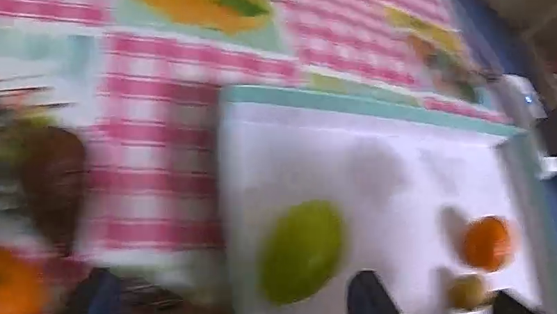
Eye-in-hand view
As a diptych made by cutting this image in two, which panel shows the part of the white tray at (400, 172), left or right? Right.
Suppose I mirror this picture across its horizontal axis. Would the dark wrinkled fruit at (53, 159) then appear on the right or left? Left.
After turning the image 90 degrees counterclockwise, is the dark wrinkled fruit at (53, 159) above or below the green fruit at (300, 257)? Below.
